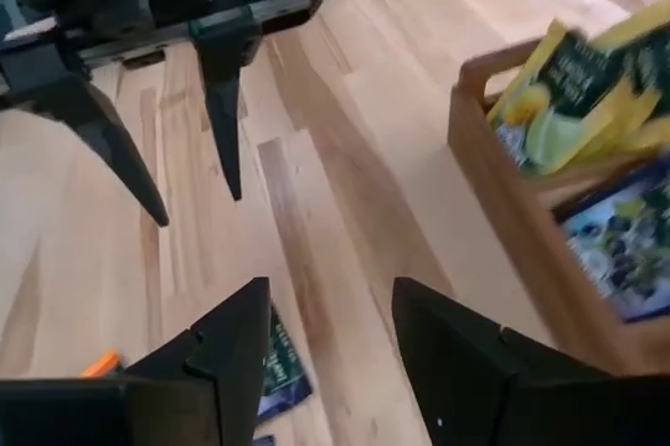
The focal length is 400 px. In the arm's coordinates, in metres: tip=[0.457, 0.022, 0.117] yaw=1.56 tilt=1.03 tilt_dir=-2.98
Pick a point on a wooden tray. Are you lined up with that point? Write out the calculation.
Wooden tray: pixel (644, 347)
Spot straight below the gripper: (389, 398)
Error right in the image ≈ 0.099 m
Error up in the image ≈ 0.001 m
Image right, in the arm's axes = (cos(yaw), sin(yaw)) = (cos(1.56), sin(1.56)) = (0.011, 1.000)
Image up, in the arm's axes = (-sin(yaw), cos(yaw)) = (-1.000, 0.011)
Move = error right × image right + error up × image up = 0.099 × (0.011, 1.000) + 0.001 × (-1.000, 0.011) = (0.000, 0.099) m
New position = tip + move = (0.457, 0.022) + (0.000, 0.099) = (0.457, 0.121) m
Length of the move = √(0.000² + 0.099²) = 0.099 m
Lined up (within 0.02 m)? 0.099 ≥ 0.02, so no
